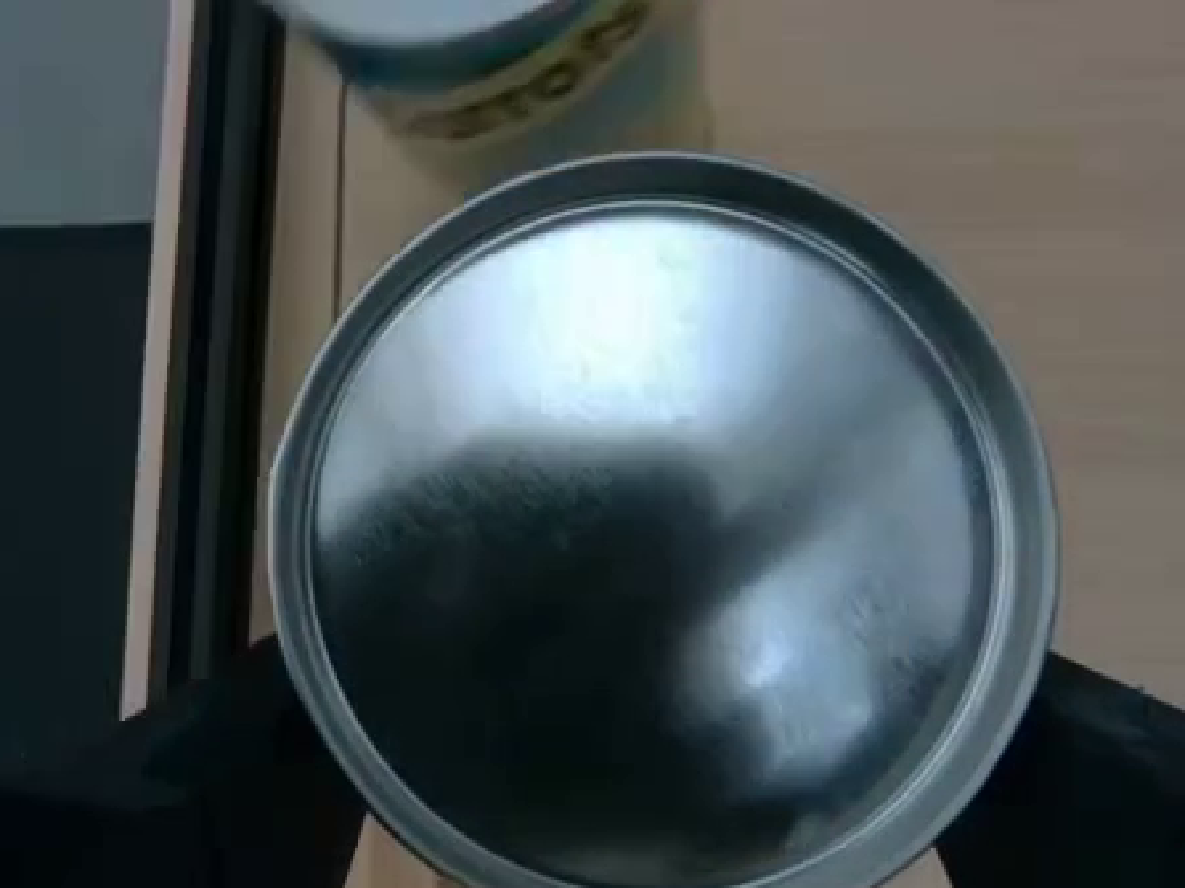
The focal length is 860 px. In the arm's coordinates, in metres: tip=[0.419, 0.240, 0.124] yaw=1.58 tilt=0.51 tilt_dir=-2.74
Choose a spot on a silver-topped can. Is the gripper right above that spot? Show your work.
Silver-topped can: at (664, 534)
Where the gripper would land: (656, 635)
Gap right in the image ≈ 0.005 m
Gap up in the image ≈ 0.011 m
Image right, in the arm's axes = (cos(yaw), sin(yaw)) = (cos(1.58), sin(1.58)) = (-0.009, 1.000)
Image up, in the arm's axes = (-sin(yaw), cos(yaw)) = (-1.000, -0.009)
Move = gap right · image right + gap up · image up = 0.005 · (-0.009, 1.000) + 0.011 · (-1.000, -0.009) = (-0.011, 0.005) m
New position = tip + move = (0.419, 0.240) + (-0.011, 0.005) = (0.408, 0.245) m
Distance to move = √((-0.011)² + 0.005²) = 0.012 m
Lined up (within 0.02 m)? 0.012 < 0.02, so yes
